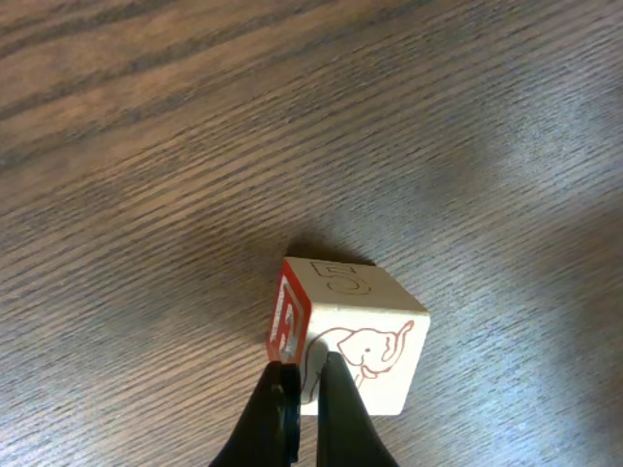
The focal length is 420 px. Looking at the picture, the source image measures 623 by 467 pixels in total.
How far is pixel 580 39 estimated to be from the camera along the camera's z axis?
0.124 m

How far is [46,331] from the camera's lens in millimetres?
109

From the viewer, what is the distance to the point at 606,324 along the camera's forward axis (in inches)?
6.47

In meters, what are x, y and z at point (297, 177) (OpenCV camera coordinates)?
(-0.004, -0.015, 0.115)

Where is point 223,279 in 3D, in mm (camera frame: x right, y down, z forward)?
(-25, 13, 118)

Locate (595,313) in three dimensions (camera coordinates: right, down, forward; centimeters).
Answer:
(10.6, 3.0, 16.1)

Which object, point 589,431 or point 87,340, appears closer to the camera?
point 87,340

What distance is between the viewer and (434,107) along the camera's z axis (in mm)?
119

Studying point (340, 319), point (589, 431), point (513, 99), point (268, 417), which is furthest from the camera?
point (589, 431)

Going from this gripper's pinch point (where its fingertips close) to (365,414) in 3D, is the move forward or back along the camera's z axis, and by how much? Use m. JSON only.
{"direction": "back", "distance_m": 0.023}

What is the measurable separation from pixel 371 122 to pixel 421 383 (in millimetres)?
92

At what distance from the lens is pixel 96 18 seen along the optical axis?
0.299ft

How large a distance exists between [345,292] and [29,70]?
3.56 inches

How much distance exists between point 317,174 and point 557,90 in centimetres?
7.7

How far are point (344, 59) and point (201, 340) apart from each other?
0.287 feet

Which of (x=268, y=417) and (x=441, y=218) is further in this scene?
(x=441, y=218)

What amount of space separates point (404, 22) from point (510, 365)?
0.124 metres

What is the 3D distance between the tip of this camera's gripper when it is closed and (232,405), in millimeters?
47

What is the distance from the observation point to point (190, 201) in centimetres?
10.9

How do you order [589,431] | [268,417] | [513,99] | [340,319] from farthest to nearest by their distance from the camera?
1. [589,431]
2. [513,99]
3. [340,319]
4. [268,417]

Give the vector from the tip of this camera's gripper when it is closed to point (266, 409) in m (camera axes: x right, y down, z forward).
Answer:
(-0.002, -0.003, -0.022)

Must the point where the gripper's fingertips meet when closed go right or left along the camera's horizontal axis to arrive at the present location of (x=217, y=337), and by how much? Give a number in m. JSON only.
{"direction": "left", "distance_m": 0.022}

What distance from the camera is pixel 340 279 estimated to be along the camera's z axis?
11.5 cm

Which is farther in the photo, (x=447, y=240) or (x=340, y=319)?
(x=447, y=240)

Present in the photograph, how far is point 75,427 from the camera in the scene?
120 mm

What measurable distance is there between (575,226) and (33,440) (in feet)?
0.601

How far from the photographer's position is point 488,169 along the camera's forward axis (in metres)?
0.129
